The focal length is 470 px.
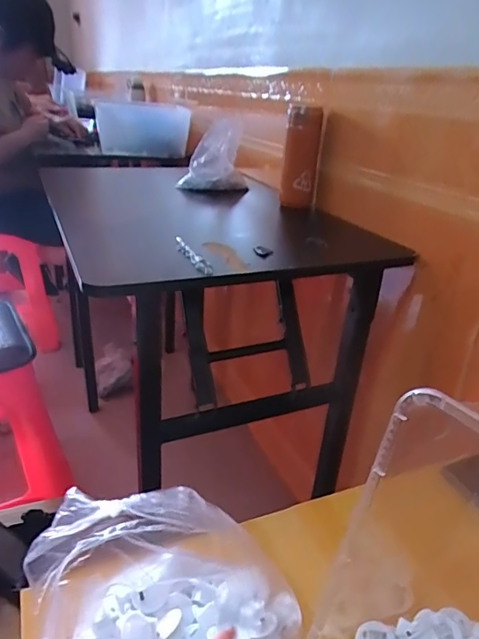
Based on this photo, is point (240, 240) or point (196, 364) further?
point (240, 240)

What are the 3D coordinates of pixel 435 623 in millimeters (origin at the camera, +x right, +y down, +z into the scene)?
(171, 265, 408)

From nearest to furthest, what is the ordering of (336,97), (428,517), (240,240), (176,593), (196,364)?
(176,593), (428,517), (196,364), (336,97), (240,240)

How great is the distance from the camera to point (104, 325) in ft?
5.35

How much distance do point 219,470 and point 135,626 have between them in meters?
0.38

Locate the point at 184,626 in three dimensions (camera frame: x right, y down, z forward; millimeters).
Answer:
(-46, 256, 390)

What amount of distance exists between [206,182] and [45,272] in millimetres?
1127

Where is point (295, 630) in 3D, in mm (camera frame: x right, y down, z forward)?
(49, 270, 407)

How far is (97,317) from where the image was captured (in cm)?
164.0

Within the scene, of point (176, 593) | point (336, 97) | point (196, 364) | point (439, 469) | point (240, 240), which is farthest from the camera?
point (240, 240)

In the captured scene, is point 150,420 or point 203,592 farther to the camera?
point 150,420

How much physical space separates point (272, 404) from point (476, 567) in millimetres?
350

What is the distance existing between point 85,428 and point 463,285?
1296 millimetres

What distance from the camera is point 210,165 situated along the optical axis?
1063 mm

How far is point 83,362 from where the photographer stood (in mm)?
1703

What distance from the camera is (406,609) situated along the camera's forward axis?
44.1 cm

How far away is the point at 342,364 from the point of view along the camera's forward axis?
30.77 inches

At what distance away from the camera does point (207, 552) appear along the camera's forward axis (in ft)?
1.35

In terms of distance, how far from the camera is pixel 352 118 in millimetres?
922

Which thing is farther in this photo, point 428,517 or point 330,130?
point 330,130

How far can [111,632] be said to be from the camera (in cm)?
39.4

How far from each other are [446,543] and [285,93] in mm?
952

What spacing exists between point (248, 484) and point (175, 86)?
7.124ft
